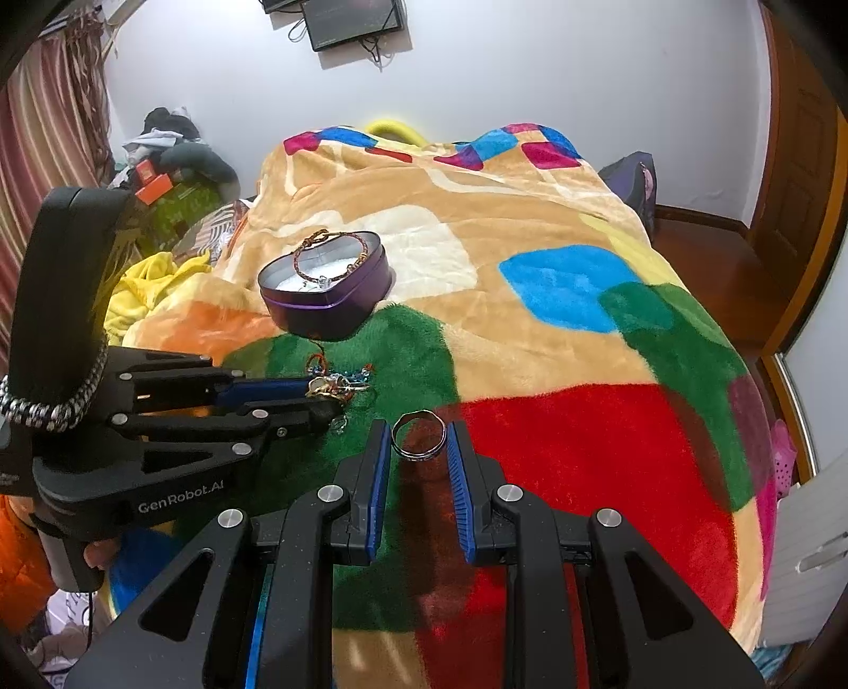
Question: Can you estimate how wide the purple heart-shaped tin actually is?
a. 0.056 m
b. 0.255 m
c. 0.093 m
d. 0.154 m
Answer: c

Question: Tell me how far into the scene the purple heart-shaped tin sits, measured from the camera.
a. 0.192 m
b. 0.064 m
c. 0.332 m
d. 0.111 m
Answer: a

